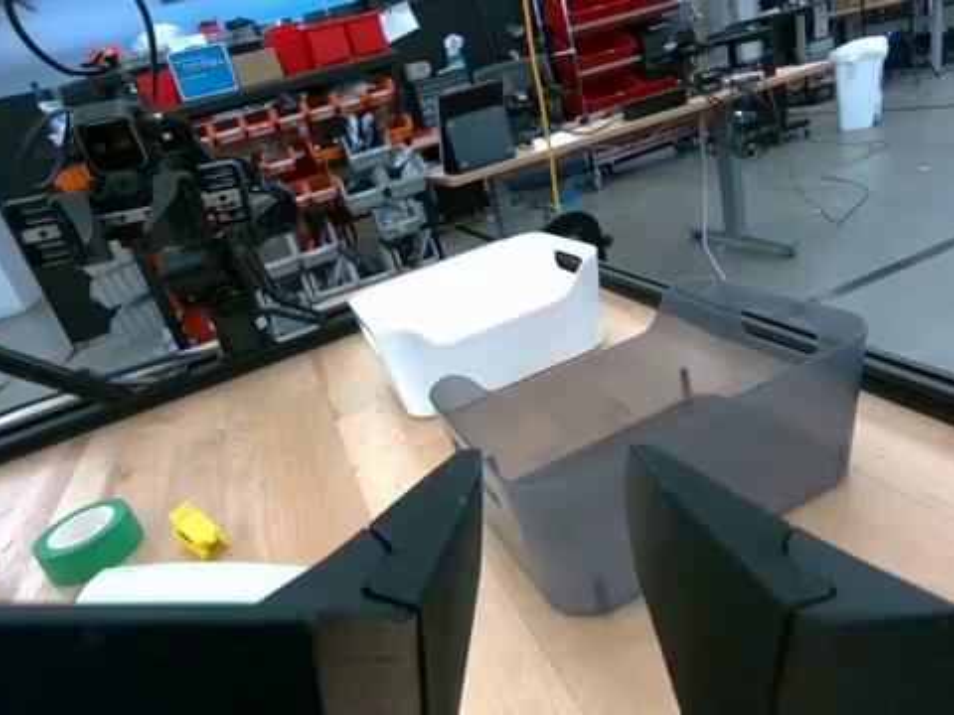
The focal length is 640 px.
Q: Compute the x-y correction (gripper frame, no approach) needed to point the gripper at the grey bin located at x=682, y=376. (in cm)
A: Move 11.8 cm to the right and 10.6 cm down.
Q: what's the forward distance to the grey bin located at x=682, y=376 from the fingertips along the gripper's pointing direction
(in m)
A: It's 0.303 m.
